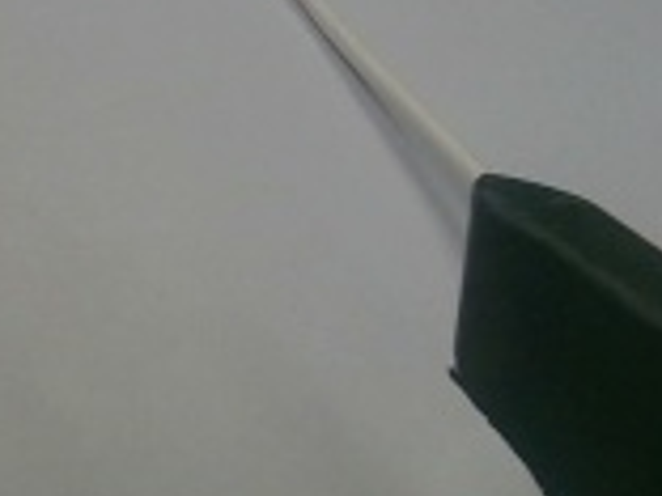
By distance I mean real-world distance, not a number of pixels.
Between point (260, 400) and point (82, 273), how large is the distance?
0.054 meters

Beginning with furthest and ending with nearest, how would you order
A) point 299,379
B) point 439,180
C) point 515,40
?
point 515,40 > point 439,180 > point 299,379

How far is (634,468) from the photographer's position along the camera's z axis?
0.275 feet

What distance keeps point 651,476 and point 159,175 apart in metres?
0.191

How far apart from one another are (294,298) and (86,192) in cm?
6.3

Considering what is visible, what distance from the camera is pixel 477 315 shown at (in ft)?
0.332

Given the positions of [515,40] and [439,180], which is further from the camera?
[515,40]

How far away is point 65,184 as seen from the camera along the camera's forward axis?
0.244 metres

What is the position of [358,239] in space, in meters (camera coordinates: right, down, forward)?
(0.006, -0.003, 0.256)

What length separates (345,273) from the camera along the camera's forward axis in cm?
24.7

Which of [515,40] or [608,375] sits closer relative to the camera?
[608,375]

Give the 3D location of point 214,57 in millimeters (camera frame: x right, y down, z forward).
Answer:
(-38, -63, 300)

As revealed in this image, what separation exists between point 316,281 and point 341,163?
0.161ft

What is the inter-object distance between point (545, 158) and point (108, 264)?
142mm

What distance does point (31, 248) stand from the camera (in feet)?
0.739

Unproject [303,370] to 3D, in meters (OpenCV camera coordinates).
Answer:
(-0.007, 0.028, 0.222)

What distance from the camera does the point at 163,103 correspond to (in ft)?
0.908

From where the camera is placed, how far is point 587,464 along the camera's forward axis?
0.290ft

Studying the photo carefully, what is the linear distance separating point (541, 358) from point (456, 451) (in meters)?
0.129

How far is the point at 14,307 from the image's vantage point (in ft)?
0.694

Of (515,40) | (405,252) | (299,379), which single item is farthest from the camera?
(515,40)

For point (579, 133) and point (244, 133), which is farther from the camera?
point (579, 133)

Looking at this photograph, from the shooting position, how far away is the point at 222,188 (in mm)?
257
